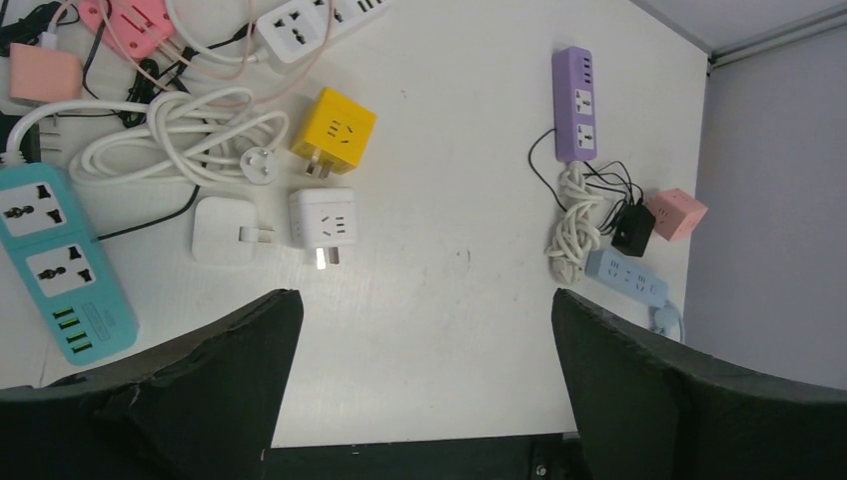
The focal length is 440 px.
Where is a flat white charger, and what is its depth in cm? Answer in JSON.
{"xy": [222, 231], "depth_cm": 38.8}
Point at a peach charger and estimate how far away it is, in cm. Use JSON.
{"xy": [42, 72], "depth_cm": 32.9}
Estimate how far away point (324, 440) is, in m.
0.453
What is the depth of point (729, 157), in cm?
69.4
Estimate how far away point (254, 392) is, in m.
0.113
